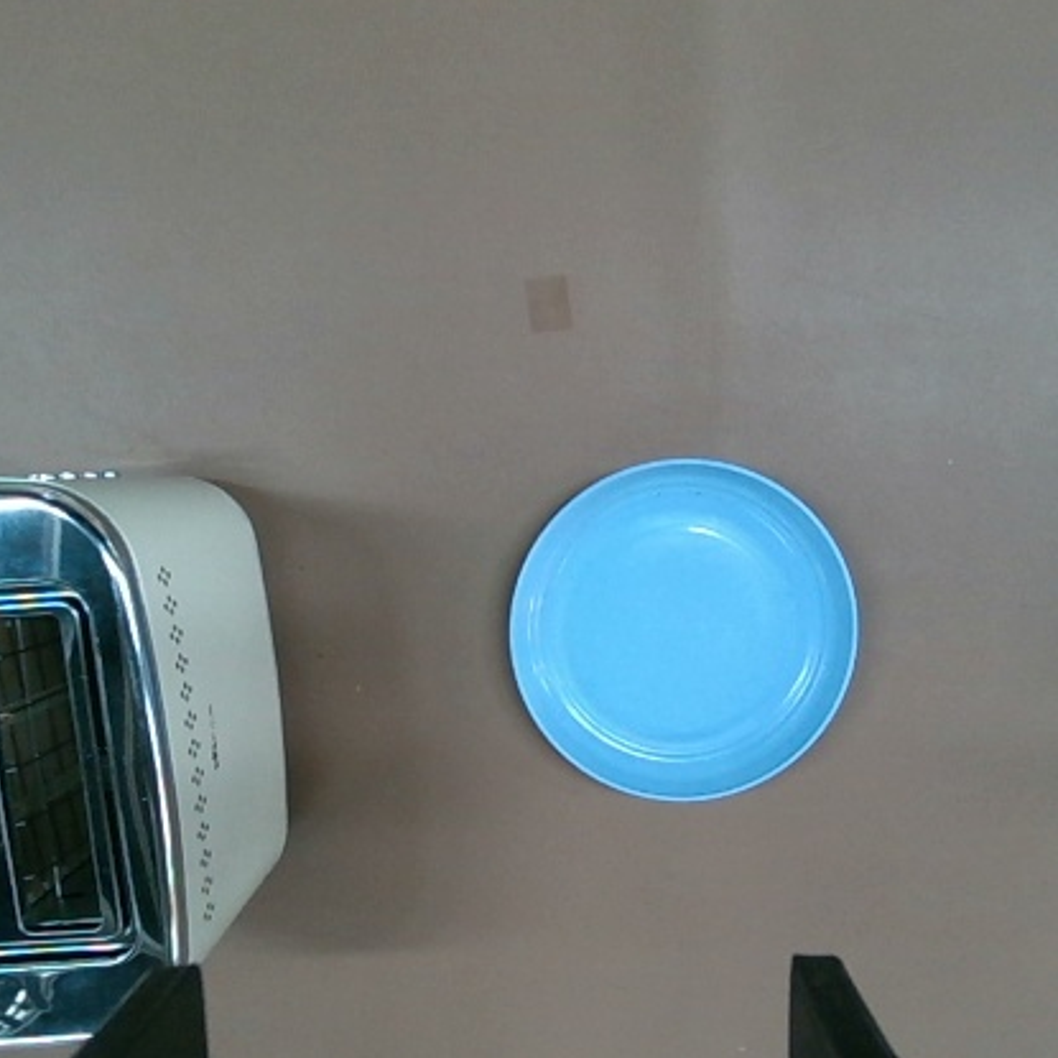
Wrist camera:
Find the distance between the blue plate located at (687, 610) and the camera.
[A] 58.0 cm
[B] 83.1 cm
A

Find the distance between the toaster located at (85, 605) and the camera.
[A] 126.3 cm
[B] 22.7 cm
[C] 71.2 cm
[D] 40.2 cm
D

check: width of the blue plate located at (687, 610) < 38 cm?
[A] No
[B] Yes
B

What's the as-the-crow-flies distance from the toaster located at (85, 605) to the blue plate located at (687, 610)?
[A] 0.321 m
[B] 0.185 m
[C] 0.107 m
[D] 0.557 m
A

